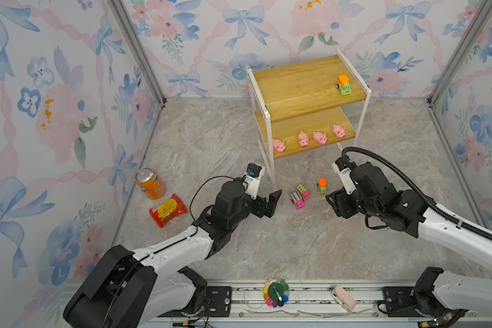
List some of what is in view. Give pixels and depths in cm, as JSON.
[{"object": "pink green toy car", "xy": [302, 190], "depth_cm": 92.7}, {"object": "orange soda can", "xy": [148, 179], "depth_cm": 86.2}, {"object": "colourful round disc", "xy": [276, 294], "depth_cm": 76.0}, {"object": "red snack packet", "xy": [172, 207], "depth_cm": 90.2}, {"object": "pink eraser block", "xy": [339, 293], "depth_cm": 74.1}]
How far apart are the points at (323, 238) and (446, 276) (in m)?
0.330
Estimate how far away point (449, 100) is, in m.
1.165
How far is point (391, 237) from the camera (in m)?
0.867
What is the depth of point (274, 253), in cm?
83.7
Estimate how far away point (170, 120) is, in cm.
115.7
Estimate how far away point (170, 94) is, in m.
1.244
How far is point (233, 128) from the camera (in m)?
1.128
